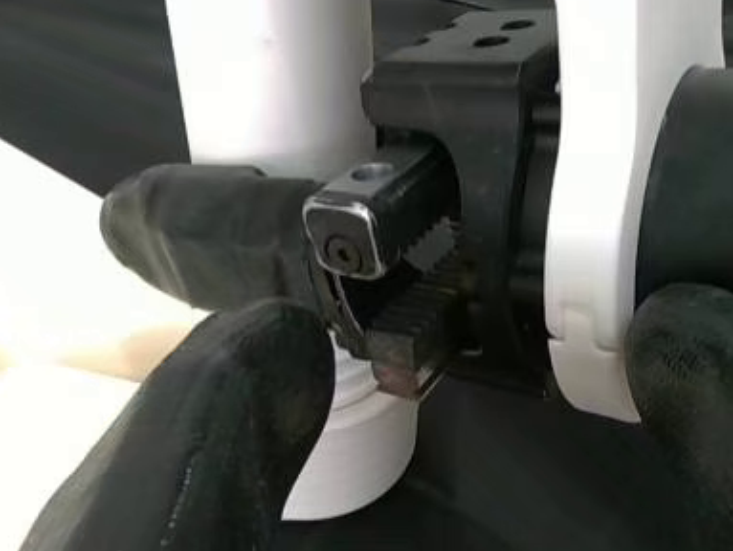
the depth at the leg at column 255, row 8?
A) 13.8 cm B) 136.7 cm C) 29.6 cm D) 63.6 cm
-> A) 13.8 cm
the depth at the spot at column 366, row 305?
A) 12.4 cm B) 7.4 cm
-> A) 12.4 cm
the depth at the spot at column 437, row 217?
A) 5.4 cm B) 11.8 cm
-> B) 11.8 cm
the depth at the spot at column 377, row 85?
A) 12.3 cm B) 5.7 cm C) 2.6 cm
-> A) 12.3 cm
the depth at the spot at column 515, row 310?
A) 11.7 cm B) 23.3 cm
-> A) 11.7 cm
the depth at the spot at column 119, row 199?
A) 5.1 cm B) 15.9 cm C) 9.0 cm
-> B) 15.9 cm
